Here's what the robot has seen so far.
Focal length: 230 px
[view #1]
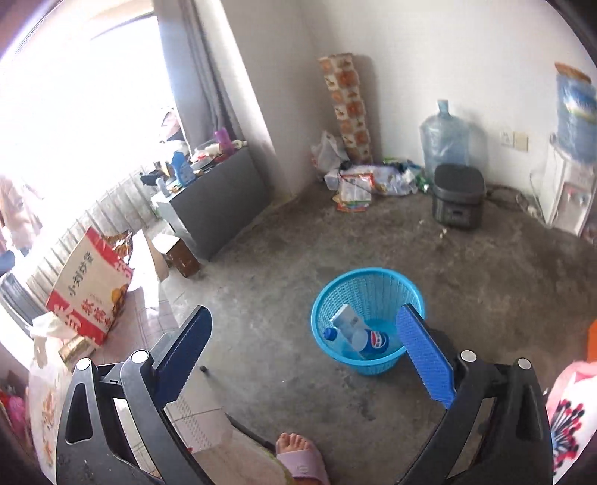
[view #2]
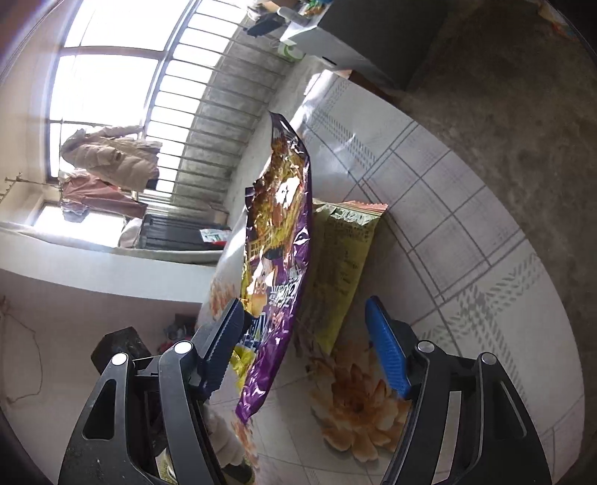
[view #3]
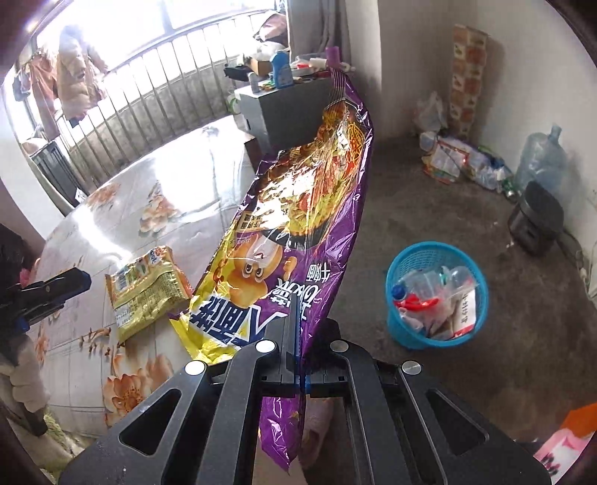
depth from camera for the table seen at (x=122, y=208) ~12.8 inches
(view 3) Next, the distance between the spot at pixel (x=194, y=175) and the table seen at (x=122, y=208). ~6.5 inches
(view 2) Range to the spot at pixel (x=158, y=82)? ~48.4 inches
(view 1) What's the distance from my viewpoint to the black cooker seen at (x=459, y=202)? ~28.2 inches
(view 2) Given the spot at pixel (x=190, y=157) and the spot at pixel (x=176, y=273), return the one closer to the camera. the spot at pixel (x=176, y=273)
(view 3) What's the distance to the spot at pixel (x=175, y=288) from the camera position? ~7.8 inches
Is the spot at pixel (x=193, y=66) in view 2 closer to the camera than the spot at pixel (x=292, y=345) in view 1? nope
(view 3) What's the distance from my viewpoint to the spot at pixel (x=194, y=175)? ~13.3 inches
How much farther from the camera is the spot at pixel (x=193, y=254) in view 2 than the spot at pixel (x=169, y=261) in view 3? 45.7 inches
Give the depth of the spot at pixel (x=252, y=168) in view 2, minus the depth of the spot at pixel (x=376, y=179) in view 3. 31.2 inches
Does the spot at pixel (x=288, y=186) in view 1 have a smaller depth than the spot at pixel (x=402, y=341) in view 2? nope
